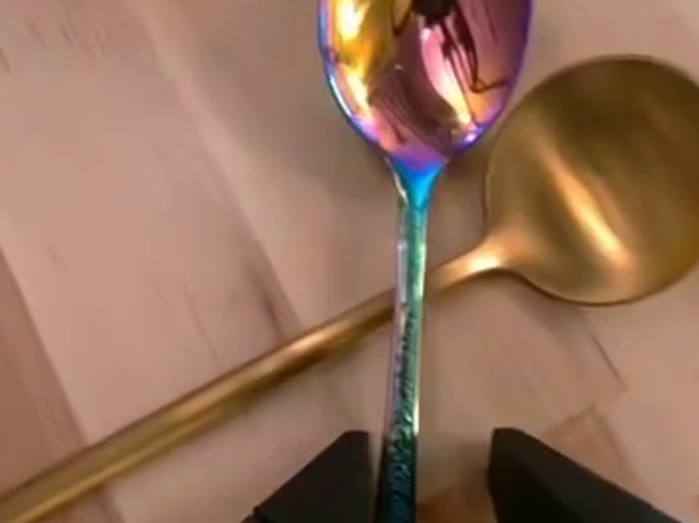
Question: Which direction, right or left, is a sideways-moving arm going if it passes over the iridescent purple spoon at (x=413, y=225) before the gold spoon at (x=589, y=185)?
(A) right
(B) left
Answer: A

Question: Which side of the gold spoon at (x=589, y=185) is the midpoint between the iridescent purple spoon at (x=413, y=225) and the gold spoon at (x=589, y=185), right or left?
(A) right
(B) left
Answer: B

